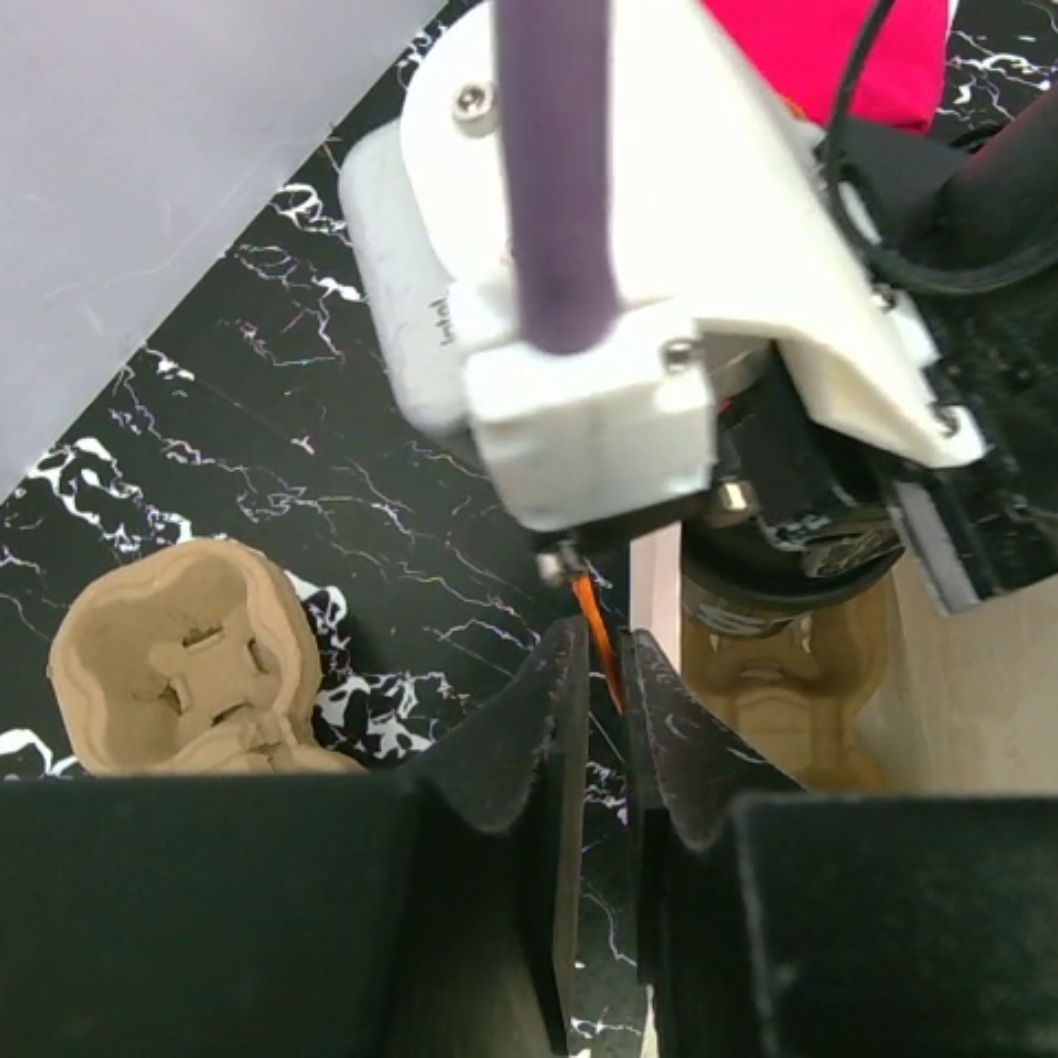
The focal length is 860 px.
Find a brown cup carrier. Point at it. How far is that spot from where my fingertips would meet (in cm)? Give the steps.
Where the fingertips would meet: at (609, 648), depth ≈ 14.9 cm
Brown cup carrier: at (184, 660), depth ≈ 42.4 cm
Ahead = object depth - fingertip depth = 42.4 - 14.9 = 27.5 cm
Right of the fingertips ≈ -21.4 cm
Down from the fingertips ≈ 4.2 cm
Total distance = sqrt(ahead^2 + right^2 + down^2) = sqrt(27.5^2 + (-21.4)^2 + 4.2^2) = 35.1 cm
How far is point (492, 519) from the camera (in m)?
0.47
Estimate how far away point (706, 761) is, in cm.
8.8
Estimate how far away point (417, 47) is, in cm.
58.0
